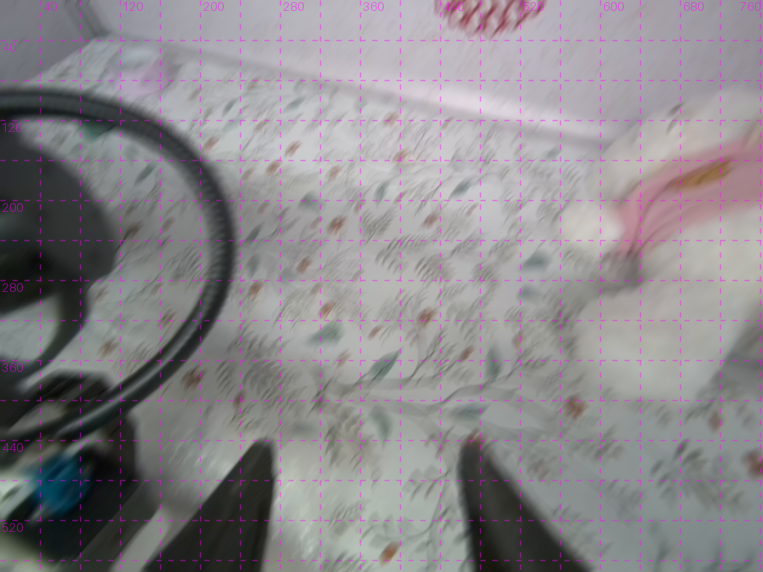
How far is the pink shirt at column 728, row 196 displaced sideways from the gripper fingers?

right by 0.294 m

